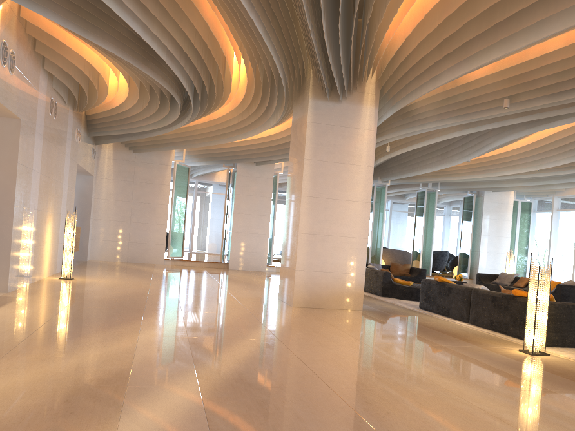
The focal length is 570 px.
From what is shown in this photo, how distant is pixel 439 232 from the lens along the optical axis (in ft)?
94.8

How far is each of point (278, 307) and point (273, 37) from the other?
4.26m

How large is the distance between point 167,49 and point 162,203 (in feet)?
35.8

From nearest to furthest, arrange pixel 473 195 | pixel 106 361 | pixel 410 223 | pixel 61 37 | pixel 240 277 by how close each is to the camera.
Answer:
1. pixel 106 361
2. pixel 61 37
3. pixel 240 277
4. pixel 473 195
5. pixel 410 223

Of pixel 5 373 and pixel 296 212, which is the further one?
pixel 296 212

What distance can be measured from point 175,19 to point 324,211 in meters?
3.92

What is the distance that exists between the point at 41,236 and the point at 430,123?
25.1 feet

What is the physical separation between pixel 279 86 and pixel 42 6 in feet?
18.2

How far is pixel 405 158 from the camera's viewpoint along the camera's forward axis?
17.7 metres

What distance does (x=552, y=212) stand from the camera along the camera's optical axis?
20.8 metres

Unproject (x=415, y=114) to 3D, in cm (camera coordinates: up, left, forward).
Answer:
(197, -249, 1113)

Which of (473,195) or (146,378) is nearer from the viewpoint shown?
(146,378)

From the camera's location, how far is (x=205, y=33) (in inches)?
327

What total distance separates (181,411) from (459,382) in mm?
2530

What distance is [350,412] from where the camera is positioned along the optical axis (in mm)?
3737

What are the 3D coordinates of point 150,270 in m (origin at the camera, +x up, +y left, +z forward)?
(-1.51, 3.74, 15.77)

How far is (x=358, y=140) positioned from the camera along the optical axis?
987 centimetres

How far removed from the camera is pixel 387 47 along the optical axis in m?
8.97

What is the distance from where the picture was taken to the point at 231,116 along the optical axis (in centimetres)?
1350

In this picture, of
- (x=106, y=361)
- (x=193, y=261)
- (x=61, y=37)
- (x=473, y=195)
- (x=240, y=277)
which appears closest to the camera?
(x=106, y=361)

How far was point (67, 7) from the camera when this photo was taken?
23.3 ft

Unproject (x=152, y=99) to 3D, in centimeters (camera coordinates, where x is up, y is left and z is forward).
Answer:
(258, 300, 1305)

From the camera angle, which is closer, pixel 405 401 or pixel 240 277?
pixel 405 401
